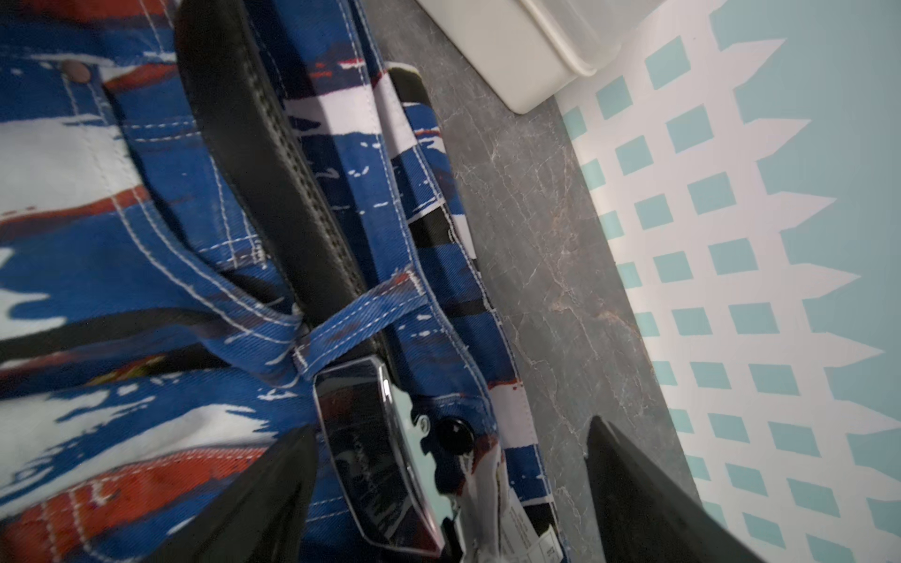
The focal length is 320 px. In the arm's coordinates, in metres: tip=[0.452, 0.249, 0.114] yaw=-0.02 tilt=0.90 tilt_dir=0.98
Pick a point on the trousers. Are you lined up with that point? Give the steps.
Trousers: at (98, 243)
Going straight down, the gripper lands at: (348, 416)
Gap right in the image ≈ -0.099 m
Gap up in the image ≈ 0.060 m
Image right, in the arm's axes = (cos(yaw), sin(yaw)) = (cos(-0.02), sin(-0.02)) = (1.000, -0.020)
Image up, in the arm's axes = (-sin(yaw), cos(yaw)) = (0.020, 1.000)
Move = gap right × image right + gap up × image up = -0.099 × (1.000, -0.020) + 0.060 × (0.020, 1.000) = (-0.098, 0.062) m
New position = tip + move = (0.452, 0.249) + (-0.098, 0.062) = (0.354, 0.311) m
Length of the move = √((-0.098)² + 0.062²) = 0.116 m
Lined up (within 0.02 m)? 0.116 ≥ 0.02, so no
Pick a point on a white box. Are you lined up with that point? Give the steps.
White box: at (527, 49)
Going straight down, the gripper lands at: (348, 416)
Gap right in the image ≈ 0.105 m
Gap up in the image ≈ 0.253 m
Image right, in the arm's axes = (cos(yaw), sin(yaw)) = (cos(-0.02), sin(-0.02)) = (1.000, -0.020)
Image up, in the arm's axes = (-sin(yaw), cos(yaw)) = (0.020, 1.000)
Move = gap right × image right + gap up × image up = 0.105 × (1.000, -0.020) + 0.253 × (0.020, 1.000) = (0.110, 0.251) m
New position = tip + move = (0.452, 0.249) + (0.110, 0.251) = (0.562, 0.500) m
Length of the move = √(0.110² + 0.251²) = 0.274 m
Lined up (within 0.02 m)? 0.274 ≥ 0.02, so no
